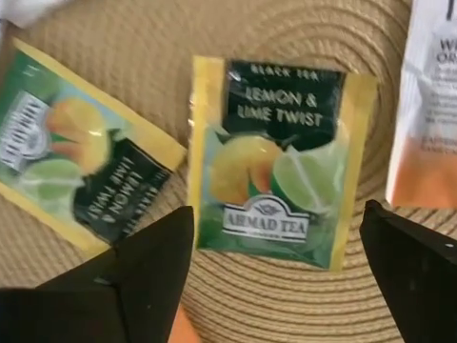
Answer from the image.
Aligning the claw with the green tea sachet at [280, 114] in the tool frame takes 0.1 cm to the left and 3.4 cm up.
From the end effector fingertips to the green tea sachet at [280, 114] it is 4.1 cm.
